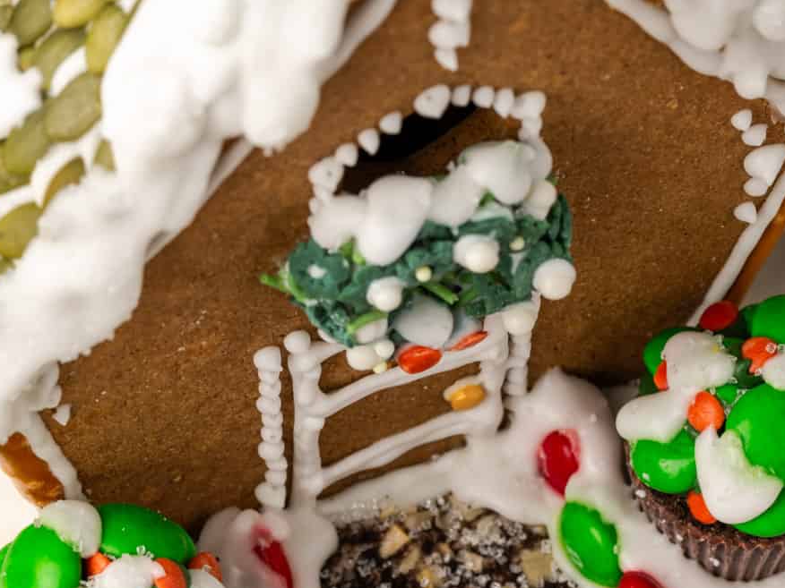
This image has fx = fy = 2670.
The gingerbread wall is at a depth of 317 millimetres.
